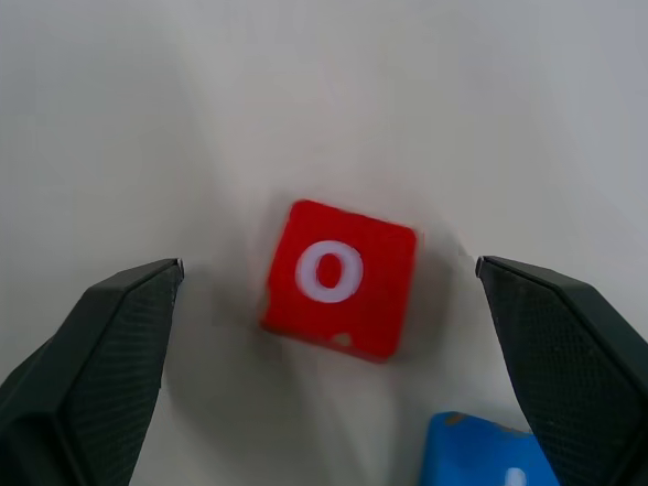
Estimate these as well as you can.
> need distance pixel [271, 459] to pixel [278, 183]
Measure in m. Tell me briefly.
approx 0.065 m
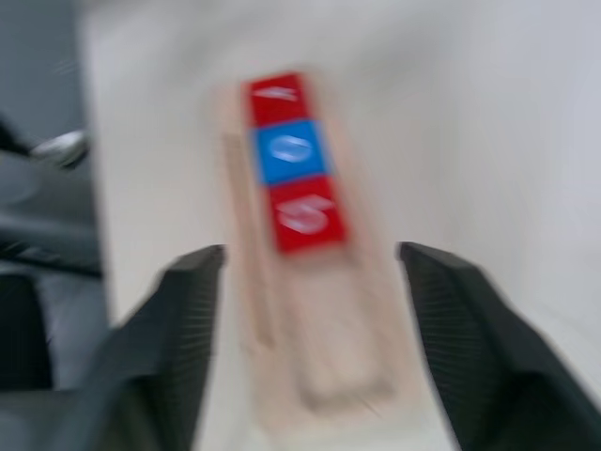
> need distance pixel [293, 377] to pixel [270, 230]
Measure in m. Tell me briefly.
approx 0.063 m
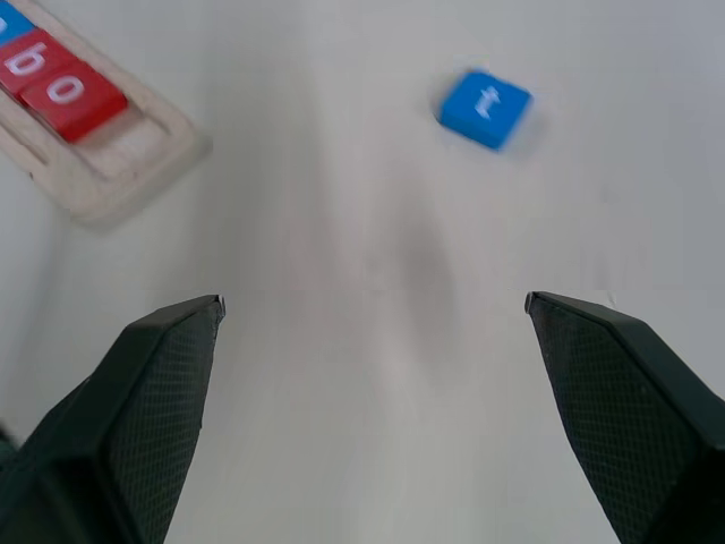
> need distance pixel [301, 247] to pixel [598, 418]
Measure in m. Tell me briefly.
approx 0.129 m
